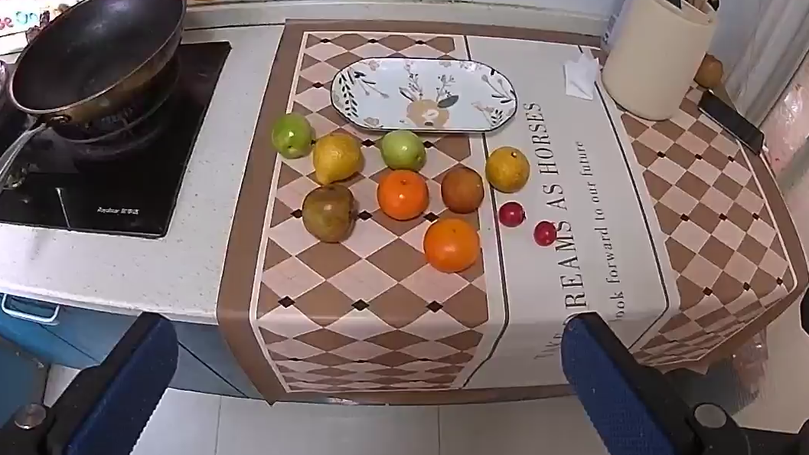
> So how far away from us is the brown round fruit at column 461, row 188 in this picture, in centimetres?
55.5cm.
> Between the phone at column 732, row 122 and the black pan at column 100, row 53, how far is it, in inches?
That's roughly 44.8in.
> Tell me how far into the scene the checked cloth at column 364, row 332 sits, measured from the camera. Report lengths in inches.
It's roughly 20.0in from the lens.
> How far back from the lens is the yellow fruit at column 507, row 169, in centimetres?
The camera is 57.1cm from the yellow fruit at column 507, row 169.
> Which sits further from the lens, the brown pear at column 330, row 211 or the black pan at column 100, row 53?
The black pan.
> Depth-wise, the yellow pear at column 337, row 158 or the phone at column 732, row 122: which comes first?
Pretty sure it's the yellow pear.
